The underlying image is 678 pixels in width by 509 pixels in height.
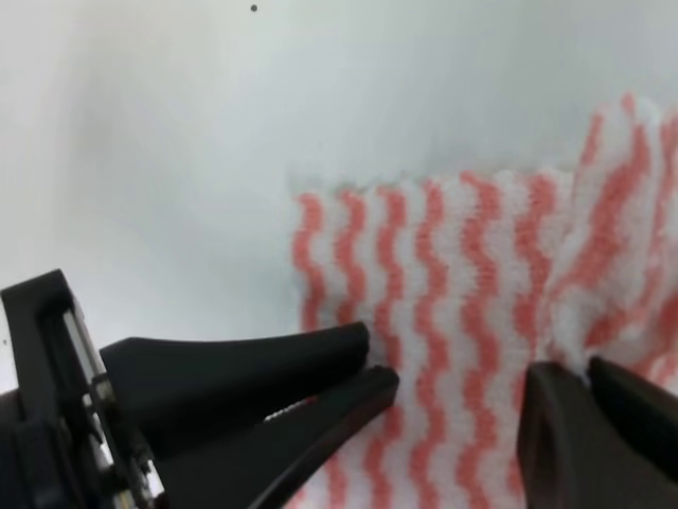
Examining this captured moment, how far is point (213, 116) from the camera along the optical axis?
0.24m

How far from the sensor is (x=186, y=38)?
0.25 metres

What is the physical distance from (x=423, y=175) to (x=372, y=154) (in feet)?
0.06

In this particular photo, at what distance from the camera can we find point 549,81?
186 millimetres

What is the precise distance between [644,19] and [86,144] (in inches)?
8.37

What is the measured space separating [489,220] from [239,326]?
0.10 meters

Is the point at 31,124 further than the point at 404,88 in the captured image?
Yes

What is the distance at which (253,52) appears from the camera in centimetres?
23.4

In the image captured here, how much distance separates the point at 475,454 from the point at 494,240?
6.0cm

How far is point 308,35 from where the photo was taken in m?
0.22

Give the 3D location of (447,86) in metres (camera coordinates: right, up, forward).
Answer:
(0.037, 0.058, 0.200)

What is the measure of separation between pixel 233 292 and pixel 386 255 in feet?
0.22

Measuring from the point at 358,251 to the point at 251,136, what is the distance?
0.211 feet

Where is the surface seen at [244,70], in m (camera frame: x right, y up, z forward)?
(-0.030, 0.074, 0.236)

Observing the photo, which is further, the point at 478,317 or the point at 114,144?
the point at 114,144

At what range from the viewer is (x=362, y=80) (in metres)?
0.21

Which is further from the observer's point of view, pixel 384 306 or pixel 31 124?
pixel 31 124

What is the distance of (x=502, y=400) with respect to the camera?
0.18 meters

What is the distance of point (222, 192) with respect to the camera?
9.41 inches

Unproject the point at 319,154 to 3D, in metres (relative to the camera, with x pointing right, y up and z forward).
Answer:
(-0.003, 0.041, 0.220)

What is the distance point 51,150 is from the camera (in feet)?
0.94
